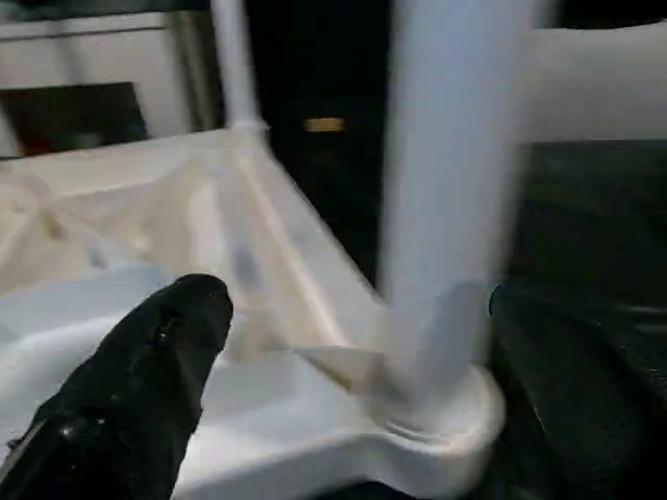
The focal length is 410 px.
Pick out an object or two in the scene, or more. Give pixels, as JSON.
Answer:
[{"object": "dark panel", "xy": [74, 115]}, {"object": "small orange-yellow label", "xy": [324, 126]}]

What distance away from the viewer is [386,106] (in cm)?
63.3
